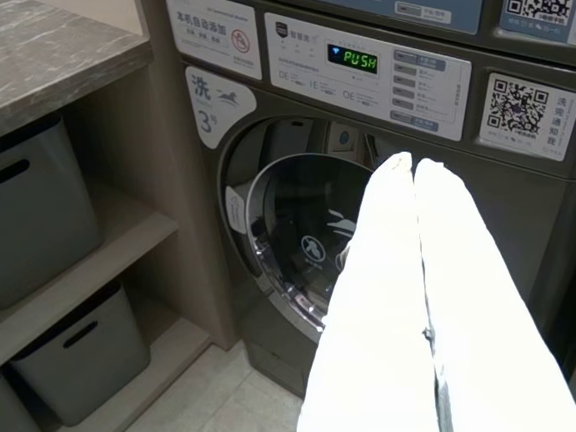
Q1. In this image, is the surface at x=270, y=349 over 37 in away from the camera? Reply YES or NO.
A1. YES

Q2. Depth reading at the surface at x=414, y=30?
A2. 22.9 in

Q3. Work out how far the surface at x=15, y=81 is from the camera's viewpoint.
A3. 33.0 in

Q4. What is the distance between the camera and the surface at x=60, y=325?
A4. 46.8 in

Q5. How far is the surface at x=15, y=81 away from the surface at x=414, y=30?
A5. 22.9 in

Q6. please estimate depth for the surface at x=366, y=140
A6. 28.9 in

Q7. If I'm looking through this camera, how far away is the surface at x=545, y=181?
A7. 24.1 in

